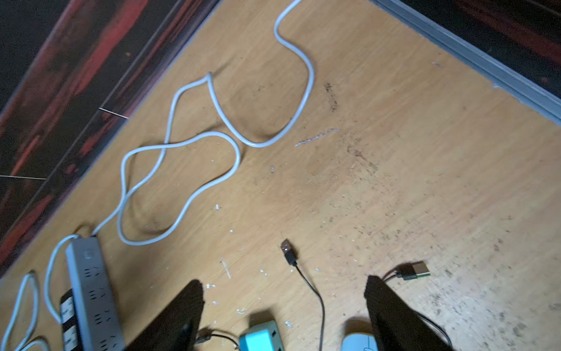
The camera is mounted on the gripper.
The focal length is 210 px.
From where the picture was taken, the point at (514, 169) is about 20.0 centimetres away.
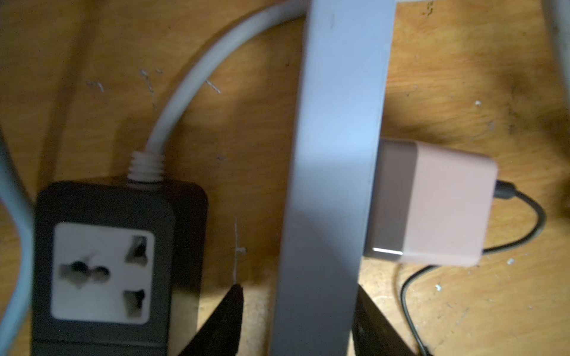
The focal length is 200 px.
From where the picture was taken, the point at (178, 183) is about 9.2 centimetres away.
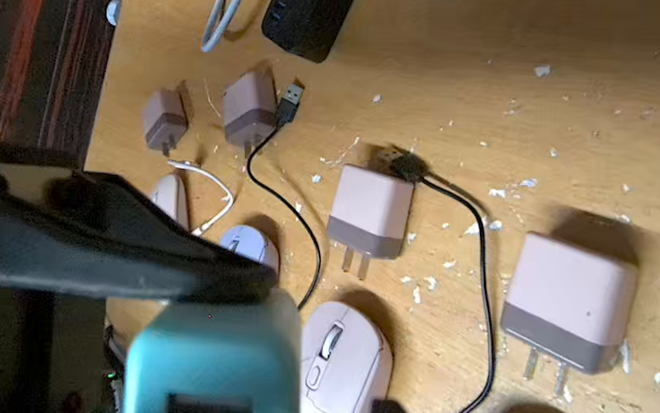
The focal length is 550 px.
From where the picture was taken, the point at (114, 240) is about 10.2 centimetres away.
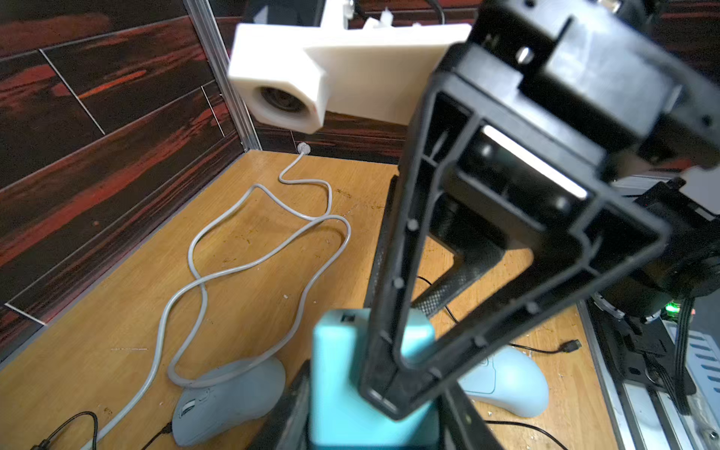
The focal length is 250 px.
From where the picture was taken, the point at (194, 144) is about 54.1 centimetres away.
